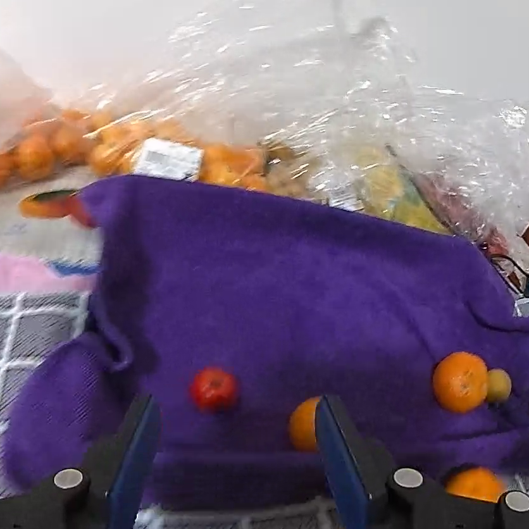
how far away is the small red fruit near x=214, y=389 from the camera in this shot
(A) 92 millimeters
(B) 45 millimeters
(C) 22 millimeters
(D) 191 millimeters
D
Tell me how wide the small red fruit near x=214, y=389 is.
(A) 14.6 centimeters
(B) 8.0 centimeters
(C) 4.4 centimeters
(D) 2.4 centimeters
D
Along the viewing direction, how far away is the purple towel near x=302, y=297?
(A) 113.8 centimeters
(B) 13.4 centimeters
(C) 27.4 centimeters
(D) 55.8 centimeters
C
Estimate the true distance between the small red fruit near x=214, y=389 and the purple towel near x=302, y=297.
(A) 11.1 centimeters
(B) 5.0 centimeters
A
